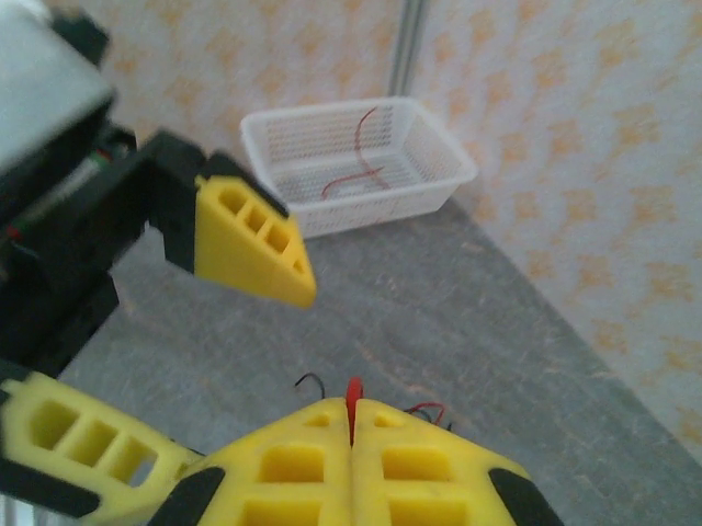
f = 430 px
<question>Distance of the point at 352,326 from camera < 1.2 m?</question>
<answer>yep</answer>
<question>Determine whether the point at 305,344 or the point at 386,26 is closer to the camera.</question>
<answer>the point at 305,344</answer>
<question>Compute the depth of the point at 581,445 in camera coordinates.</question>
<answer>0.527 m</answer>
